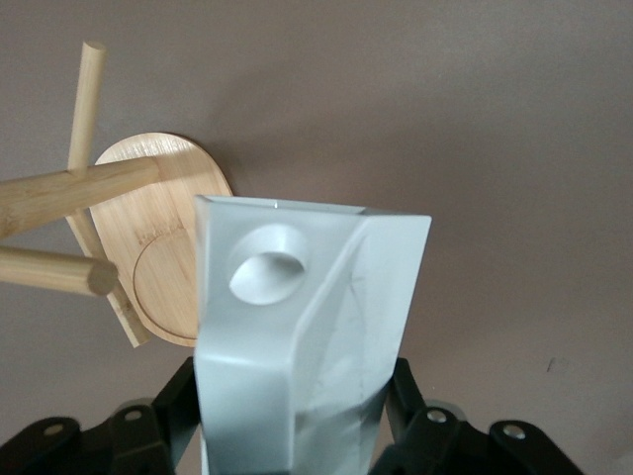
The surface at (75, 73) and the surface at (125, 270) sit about 0.180 m from each other.
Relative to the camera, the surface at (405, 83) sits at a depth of 0.354 m.
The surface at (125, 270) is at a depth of 0.370 m.
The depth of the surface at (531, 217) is 0.401 m.
